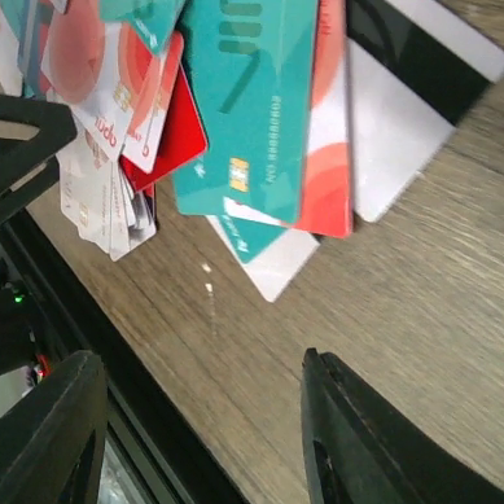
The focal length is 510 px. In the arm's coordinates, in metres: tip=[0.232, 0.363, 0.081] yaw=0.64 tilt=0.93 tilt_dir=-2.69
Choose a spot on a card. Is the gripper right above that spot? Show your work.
Card: at (248, 21)
Spot straight below the gripper: (406, 286)
Error right in the image ~ -0.057 m
Error up in the image ~ 0.069 m
Image right, in the arm's axes = (cos(yaw), sin(yaw)) = (cos(0.64), sin(0.64)) = (0.802, 0.597)
Image up, in the arm's axes = (-sin(yaw), cos(yaw)) = (-0.597, 0.802)
Move = error right * image right + error up * image up = -0.057 * (0.802, 0.597) + 0.069 * (-0.597, 0.802) = (-0.087, 0.021) m
New position = tip + move = (0.232, 0.363) + (-0.087, 0.021) = (0.145, 0.384) m
Length of the move = sqrt((-0.087)**2 + 0.021**2) = 0.089 m
Lined up (within 0.02 m)? 0.089 >= 0.02, so no
